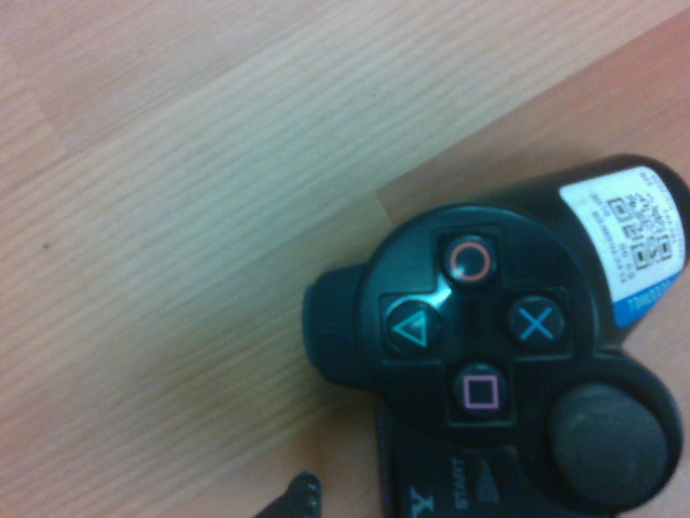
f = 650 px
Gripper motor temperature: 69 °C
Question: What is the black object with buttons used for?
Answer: It is normally used for playing video games.

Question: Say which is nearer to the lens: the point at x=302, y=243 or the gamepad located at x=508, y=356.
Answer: the gamepad located at x=508, y=356

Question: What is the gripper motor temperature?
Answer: 69 °C

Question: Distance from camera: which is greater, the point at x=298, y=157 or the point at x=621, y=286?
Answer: the point at x=298, y=157

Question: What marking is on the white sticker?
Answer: The white sticker has a QR code printed on it.

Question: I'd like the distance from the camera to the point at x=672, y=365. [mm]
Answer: ~174 mm

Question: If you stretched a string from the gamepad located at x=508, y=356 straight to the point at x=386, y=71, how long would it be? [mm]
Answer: ~88 mm

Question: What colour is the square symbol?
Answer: The square symbol is pink.

